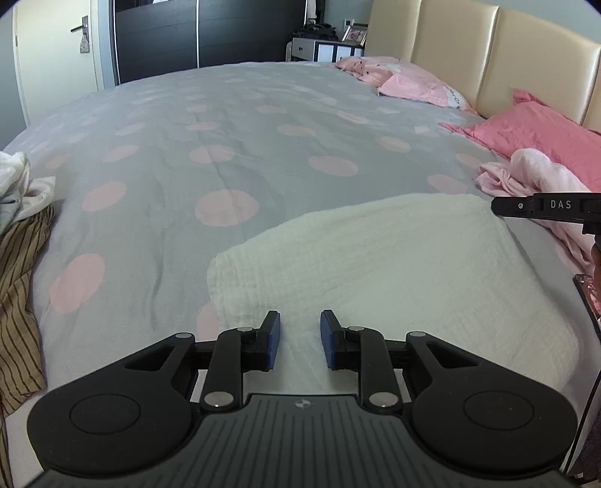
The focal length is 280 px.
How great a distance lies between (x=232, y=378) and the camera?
0.068 meters

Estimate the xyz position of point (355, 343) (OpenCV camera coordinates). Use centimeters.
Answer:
(1.9, 3.4, 9.9)

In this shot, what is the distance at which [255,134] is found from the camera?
1.553 feet

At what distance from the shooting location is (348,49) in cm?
148.1

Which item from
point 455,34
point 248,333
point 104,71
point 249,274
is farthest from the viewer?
point 104,71

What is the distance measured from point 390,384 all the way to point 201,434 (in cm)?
4.8

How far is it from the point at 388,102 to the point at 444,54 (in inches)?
24.19

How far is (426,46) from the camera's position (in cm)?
102.4

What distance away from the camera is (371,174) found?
0.394m

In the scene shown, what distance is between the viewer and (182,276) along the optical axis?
0.234m

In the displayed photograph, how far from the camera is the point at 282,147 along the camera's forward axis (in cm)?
43.9

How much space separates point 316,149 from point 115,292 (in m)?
0.361

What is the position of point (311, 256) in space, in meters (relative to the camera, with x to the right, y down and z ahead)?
(0.006, 0.004, 0.179)

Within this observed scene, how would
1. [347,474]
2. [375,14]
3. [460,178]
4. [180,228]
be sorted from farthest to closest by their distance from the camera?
[375,14] > [460,178] > [180,228] > [347,474]

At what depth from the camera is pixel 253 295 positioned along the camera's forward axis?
0.534 feet

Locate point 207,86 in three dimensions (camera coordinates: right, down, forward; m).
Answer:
(-0.322, -0.555, 0.795)

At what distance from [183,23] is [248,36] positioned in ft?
1.871

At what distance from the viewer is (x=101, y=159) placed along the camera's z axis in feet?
1.296

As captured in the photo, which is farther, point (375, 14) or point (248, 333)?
point (375, 14)

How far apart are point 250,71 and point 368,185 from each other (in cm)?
97.8

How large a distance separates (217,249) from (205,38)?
233.7 cm

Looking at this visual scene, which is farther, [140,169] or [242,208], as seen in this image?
[140,169]

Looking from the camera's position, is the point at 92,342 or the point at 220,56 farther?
the point at 220,56
